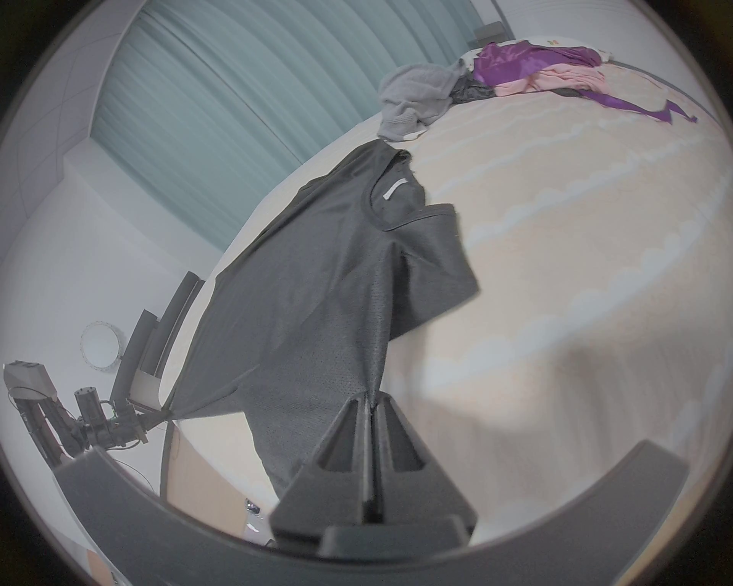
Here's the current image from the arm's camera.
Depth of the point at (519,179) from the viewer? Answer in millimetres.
121

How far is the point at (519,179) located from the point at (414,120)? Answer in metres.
0.253

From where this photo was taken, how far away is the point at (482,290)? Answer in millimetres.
102

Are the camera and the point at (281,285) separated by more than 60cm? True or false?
false

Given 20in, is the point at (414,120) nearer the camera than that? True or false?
true

